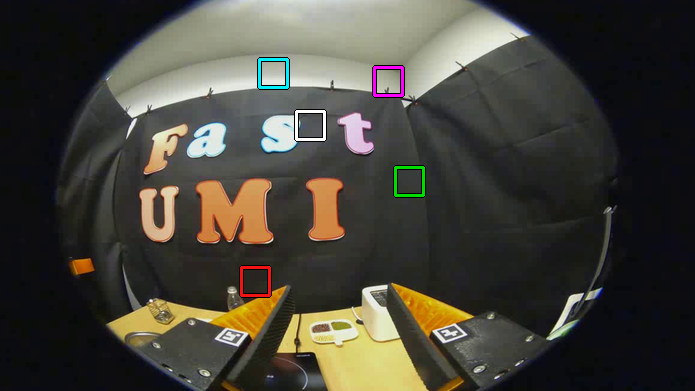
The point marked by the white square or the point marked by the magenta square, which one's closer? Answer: the point marked by the white square
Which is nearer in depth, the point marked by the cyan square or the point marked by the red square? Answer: the point marked by the red square
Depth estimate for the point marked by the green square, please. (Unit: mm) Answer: 996mm
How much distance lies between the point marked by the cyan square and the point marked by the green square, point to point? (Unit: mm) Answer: 1212mm
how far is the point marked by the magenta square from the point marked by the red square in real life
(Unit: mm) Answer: 1948mm
